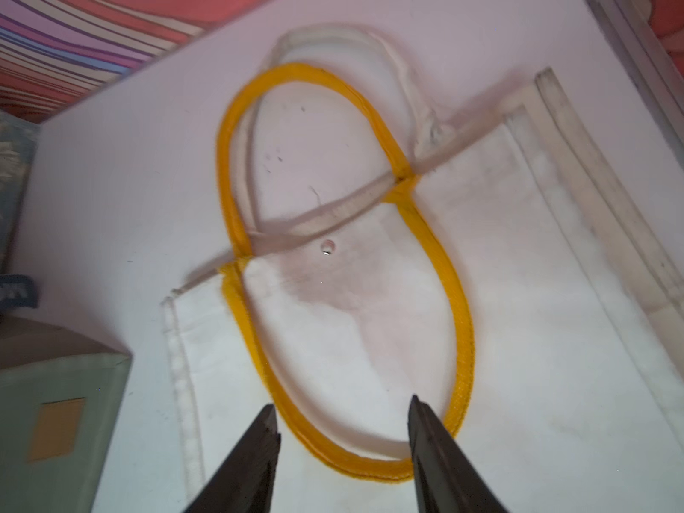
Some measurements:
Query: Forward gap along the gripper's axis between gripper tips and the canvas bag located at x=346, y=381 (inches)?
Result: 3.4 in
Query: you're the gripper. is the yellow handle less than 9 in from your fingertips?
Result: Yes
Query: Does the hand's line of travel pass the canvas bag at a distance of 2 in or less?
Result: No
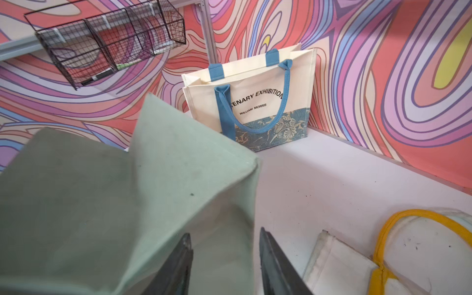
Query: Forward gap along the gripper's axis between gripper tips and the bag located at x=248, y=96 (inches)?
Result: 15.1 in
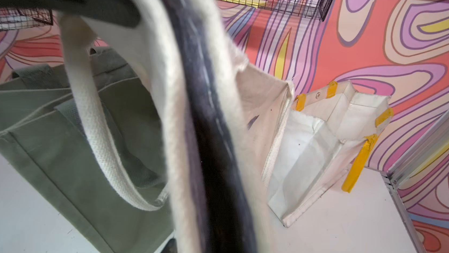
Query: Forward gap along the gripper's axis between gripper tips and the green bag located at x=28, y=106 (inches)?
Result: 6.1 in
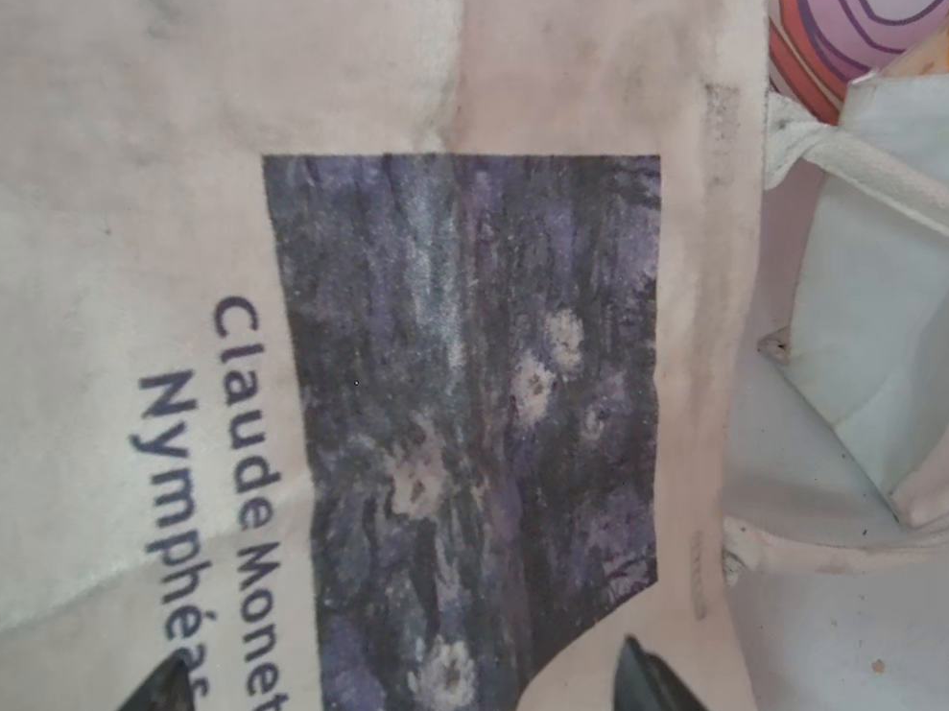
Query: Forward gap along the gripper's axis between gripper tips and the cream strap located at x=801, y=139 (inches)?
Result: 7.2 in
